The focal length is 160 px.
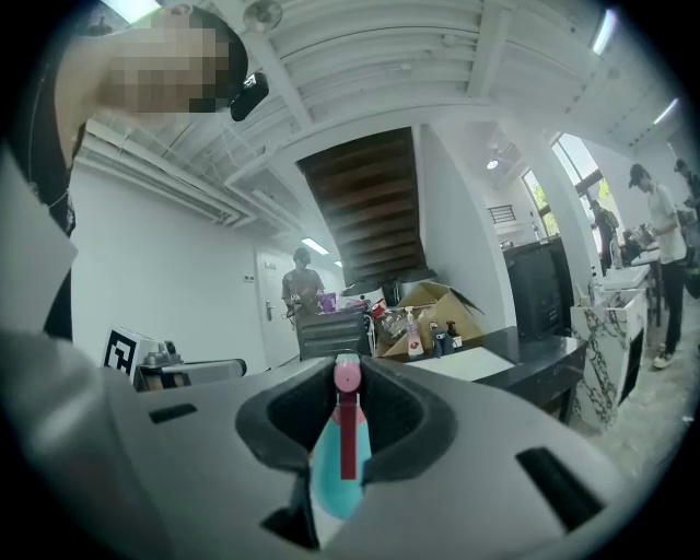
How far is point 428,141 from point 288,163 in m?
1.432

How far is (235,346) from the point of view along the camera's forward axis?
1.745m

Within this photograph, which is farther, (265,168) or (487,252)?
(265,168)

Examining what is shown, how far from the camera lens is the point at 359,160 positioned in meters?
1.602

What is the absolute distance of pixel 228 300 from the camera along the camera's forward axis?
1.809 m

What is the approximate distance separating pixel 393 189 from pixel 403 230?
2.119 feet

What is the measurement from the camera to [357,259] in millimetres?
2759

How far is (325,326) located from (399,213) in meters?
1.800

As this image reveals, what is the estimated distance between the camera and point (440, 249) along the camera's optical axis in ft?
6.354

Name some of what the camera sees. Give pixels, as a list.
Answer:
- bottle (335, 473)

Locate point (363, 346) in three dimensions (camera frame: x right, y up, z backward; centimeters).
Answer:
(8.6, -43.6, -101.6)

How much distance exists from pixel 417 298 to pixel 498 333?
0.662 m

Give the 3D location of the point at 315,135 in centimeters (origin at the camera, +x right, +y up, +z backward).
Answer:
(-30.3, 125.2, -115.6)

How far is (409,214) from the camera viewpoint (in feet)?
7.144

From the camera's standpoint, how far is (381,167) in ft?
5.435

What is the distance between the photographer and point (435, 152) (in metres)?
1.250

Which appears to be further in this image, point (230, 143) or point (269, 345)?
point (269, 345)

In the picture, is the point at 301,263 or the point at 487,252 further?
the point at 301,263
